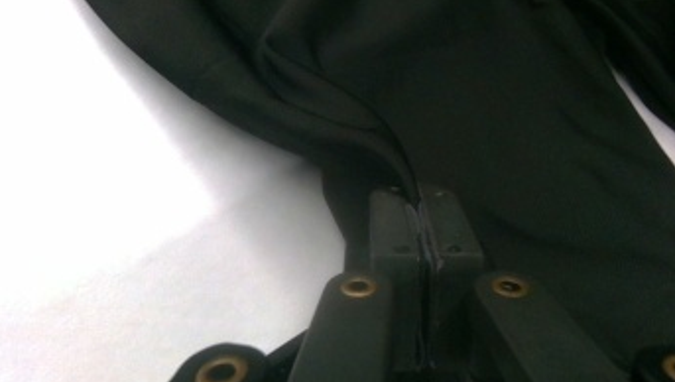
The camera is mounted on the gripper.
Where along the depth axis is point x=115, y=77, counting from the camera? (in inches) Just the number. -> 5.6
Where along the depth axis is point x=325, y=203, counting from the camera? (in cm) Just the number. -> 13.2
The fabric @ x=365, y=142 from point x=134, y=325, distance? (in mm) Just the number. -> 79
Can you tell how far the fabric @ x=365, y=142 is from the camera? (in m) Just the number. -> 0.123
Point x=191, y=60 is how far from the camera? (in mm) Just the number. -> 137
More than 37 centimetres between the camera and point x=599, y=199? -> no
